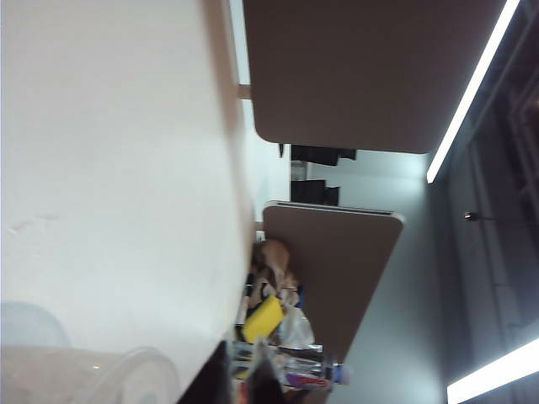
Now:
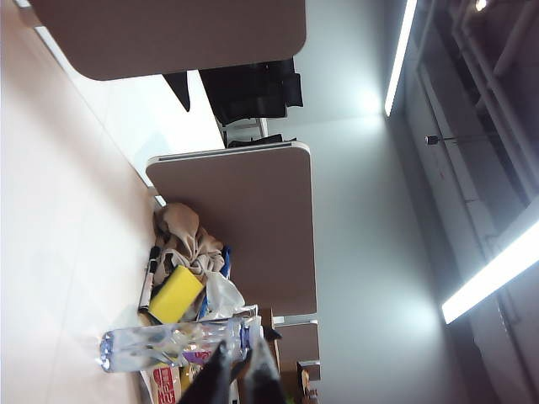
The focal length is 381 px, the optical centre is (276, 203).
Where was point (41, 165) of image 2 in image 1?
[225, 202]
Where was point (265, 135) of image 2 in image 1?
[308, 177]
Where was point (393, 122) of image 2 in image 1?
[433, 190]
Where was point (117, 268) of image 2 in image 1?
[234, 288]
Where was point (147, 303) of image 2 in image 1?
[243, 322]
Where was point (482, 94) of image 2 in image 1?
[528, 182]
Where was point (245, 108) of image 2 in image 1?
[300, 149]
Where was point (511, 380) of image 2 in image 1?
out of view
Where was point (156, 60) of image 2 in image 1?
[319, 138]
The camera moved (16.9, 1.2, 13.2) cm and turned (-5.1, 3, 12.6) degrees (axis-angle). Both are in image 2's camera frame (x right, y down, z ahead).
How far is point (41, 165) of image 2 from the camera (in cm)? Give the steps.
Same point in image 1: (225, 202)
Lens distortion: small
Without the rotation = (225, 202) rotated by (5.1, -3, -12.6) degrees = (202, 182)
Shift in x = 202 - 41 = 161 px
Pixels from centre = 202 - 276 = -74 px
Depth = (focal length × move right - pixels from centre × move ahead) / shift = (381 × 16.9 - (-74) × 13.2) / 161 = (6438.9 - (-976.8)) / 161 = 7415.7 / 161 = 46.1 cm
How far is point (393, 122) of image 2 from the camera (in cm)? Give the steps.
Same point in image 1: (433, 190)
Lens distortion: small
Without the rotation = (433, 190) rotated by (5.1, -3, -12.6) degrees = (402, 125)
Shift in x = 402 - 393 = 9 px, too small to triangulate
Depth by eye ≈ 607.7 cm
